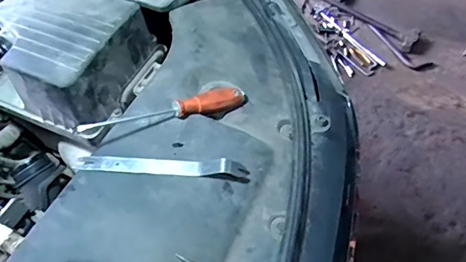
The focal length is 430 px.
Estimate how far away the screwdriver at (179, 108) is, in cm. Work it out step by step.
Edges: (78, 125), (245, 99)
Real span across the view: about 25.3 cm
Span in the image = sqrt((245 - 78)^2 + (125 - 99)^2) = 169 px
Distance = focal length * real span / span in the image = 430 * 25.3 / 169 = 64.4 cm
